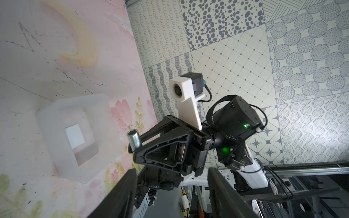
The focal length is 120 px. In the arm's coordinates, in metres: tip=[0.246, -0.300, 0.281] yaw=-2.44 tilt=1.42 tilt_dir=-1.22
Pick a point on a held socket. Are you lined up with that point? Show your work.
Held socket: pixel (134, 139)
Spot straight below the gripper: (4, 196)
Offset right in the image ≈ 0.015 m
Offset up in the image ≈ 0.047 m
Image right, in the arm's axes = (cos(yaw), sin(yaw)) = (cos(-2.44), sin(-2.44)) = (-0.764, -0.645)
Image up, in the arm's axes = (-sin(yaw), cos(yaw)) = (0.645, -0.764)
Move = offset right · image right + offset up · image up = 0.015 · (-0.764, -0.645) + 0.047 · (0.645, -0.764) = (0.019, -0.046) m
Goal = tip + move = (0.246, -0.300) + (0.019, -0.046) = (0.265, -0.346) m
Length of the move = √(0.019² + (-0.046)²) = 0.050 m
Lined up (within 0.02 m)? 0.050 ≥ 0.02, so no
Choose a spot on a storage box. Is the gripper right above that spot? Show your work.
Storage box: pixel (55, 143)
Spot straight below the gripper: (4, 196)
Offset right in the image ≈ 0.007 m
Offset up in the image ≈ 0.072 m
Image right, in the arm's axes = (cos(yaw), sin(yaw)) = (cos(-2.44), sin(-2.44)) = (-0.764, -0.645)
Image up, in the arm's axes = (-sin(yaw), cos(yaw)) = (0.645, -0.764)
Move = offset right · image right + offset up · image up = 0.007 · (-0.764, -0.645) + 0.072 · (0.645, -0.764) = (0.041, -0.060) m
Goal = tip + move = (0.246, -0.300) + (0.041, -0.060) = (0.287, -0.360) m
Length of the move = √(0.041² + (-0.060)²) = 0.073 m
Lined up (within 0.02 m)? 0.073 ≥ 0.02, so no
